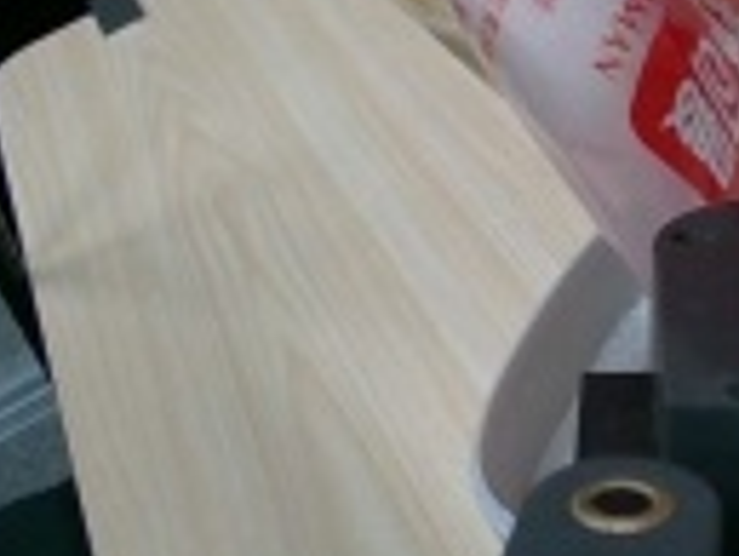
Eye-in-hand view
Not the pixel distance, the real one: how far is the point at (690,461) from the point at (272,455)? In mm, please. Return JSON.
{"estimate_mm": 276}
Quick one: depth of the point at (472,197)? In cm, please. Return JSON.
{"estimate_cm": 39.2}
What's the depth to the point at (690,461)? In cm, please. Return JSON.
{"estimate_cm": 7.9}
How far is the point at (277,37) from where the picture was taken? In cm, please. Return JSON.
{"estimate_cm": 52.7}
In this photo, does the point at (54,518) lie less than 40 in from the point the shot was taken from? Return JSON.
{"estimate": true}
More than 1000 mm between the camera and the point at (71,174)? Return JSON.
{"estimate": false}
